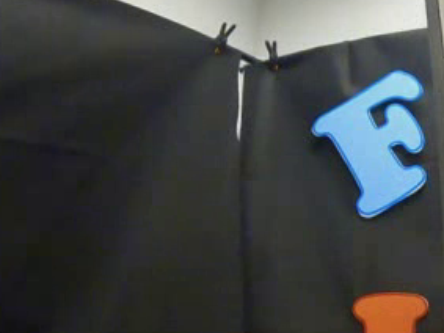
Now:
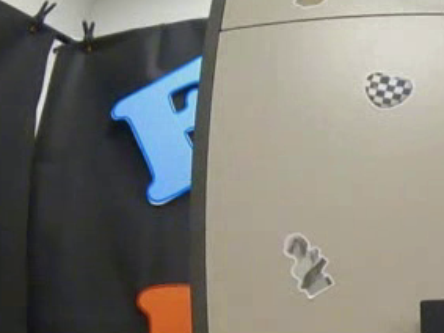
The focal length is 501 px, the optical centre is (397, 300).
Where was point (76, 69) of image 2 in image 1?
[267, 88]
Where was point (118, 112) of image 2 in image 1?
[319, 129]
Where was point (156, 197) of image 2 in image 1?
[366, 210]
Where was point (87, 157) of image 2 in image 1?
[291, 173]
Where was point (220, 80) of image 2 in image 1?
out of view
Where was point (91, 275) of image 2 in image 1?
[304, 286]
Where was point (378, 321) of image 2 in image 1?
out of view
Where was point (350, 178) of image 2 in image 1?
out of view
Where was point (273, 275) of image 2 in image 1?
out of view
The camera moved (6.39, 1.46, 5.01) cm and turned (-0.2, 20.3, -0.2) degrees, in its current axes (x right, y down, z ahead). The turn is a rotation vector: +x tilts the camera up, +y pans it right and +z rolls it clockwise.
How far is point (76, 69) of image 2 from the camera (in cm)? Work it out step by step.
In image 1: (267, 88)
Lens distortion: too large to triangulate
Depth ≈ 85.9 cm
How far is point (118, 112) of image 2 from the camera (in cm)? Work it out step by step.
In image 1: (319, 129)
Lens distortion: too large to triangulate
Depth ≈ 88.0 cm
